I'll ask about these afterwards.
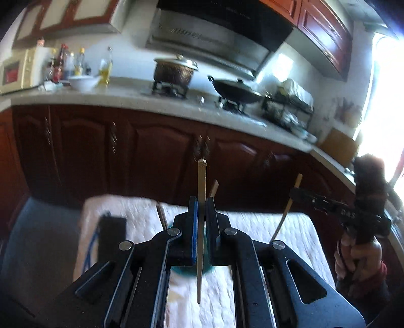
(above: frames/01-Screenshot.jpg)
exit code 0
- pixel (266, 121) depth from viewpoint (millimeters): 1058
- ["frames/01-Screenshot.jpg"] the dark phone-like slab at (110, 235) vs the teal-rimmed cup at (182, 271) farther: dark phone-like slab
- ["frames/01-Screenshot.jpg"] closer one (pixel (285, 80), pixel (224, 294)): pixel (224, 294)
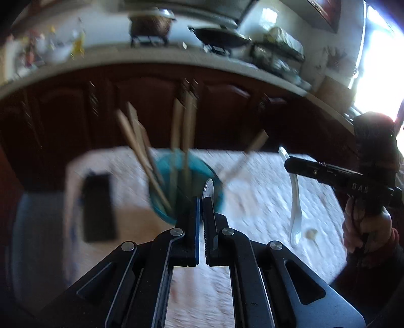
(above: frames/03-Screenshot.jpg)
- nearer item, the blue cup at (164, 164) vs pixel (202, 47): blue cup at (164, 164)
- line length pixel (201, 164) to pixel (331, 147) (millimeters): 909
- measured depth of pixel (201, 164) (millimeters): 266
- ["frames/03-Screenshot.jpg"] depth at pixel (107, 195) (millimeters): 287
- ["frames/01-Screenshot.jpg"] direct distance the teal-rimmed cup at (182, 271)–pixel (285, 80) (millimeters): 1482
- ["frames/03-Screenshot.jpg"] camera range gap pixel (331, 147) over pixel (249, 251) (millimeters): 633
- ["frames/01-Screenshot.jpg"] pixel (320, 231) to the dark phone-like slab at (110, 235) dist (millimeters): 1061
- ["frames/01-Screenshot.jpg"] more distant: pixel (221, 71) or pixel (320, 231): pixel (221, 71)
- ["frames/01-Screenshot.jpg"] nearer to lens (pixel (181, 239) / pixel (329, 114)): pixel (181, 239)
